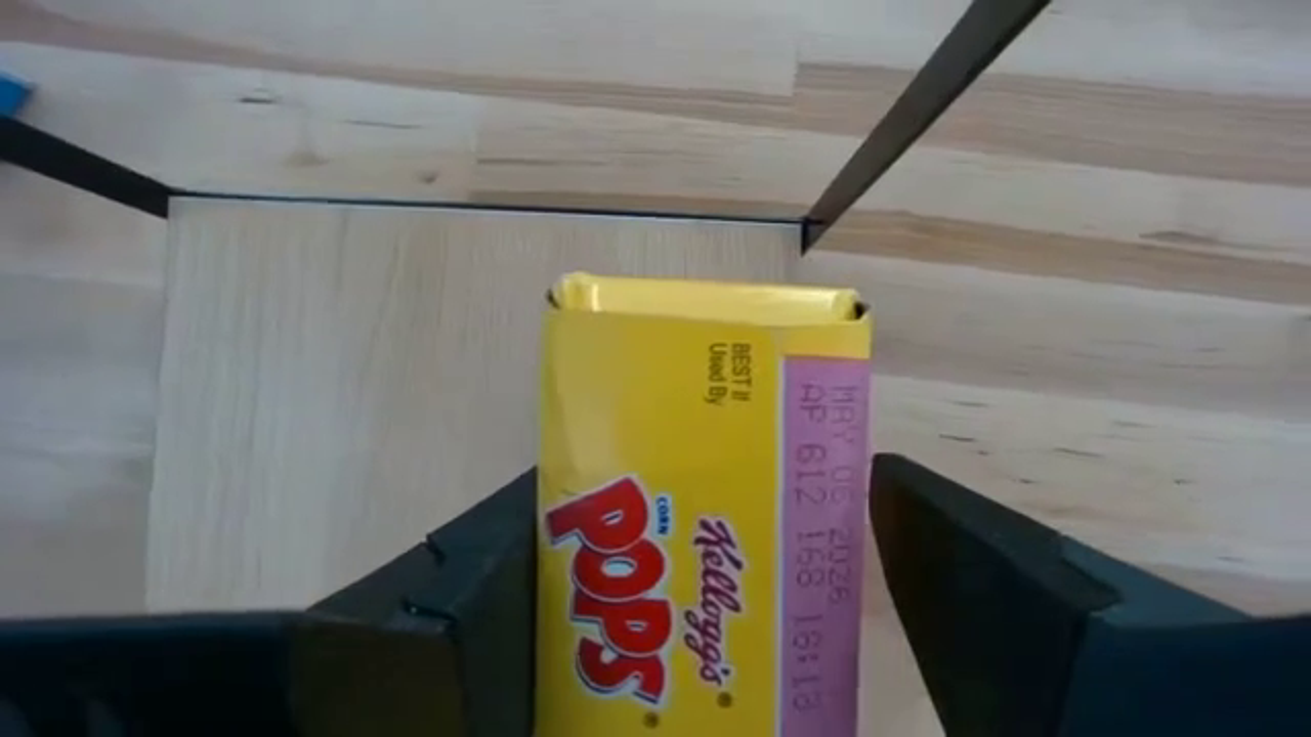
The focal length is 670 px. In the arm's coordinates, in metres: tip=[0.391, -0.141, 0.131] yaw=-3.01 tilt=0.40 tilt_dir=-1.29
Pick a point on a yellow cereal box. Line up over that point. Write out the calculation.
Yellow cereal box: at (705, 594)
Where the gripper would land: (733, 482)
Gap right in the picture ≈ -0.004 m
Gap up in the picture ≈ -0.010 m
Picture right, in the arm's axes = (cos(yaw), sin(yaw)) = (cos(-3.01), sin(-3.01)) = (-0.991, -0.131)
Picture up, in the arm's axes = (-sin(yaw), cos(yaw)) = (0.131, -0.991)
Move = gap right × picture right + gap up × picture up = -0.004 × (-0.991, -0.131) + (-0.010) × (0.131, -0.991) = (0.003, 0.010) m
Goal = tip + move = (0.391, -0.141) + (0.003, 0.010) = (0.394, -0.131) m
Length of the move = √(0.003² + 0.010²) = 0.010 m
Lined up before the move (within 0.02 m)? 0.010 < 0.02, so yes
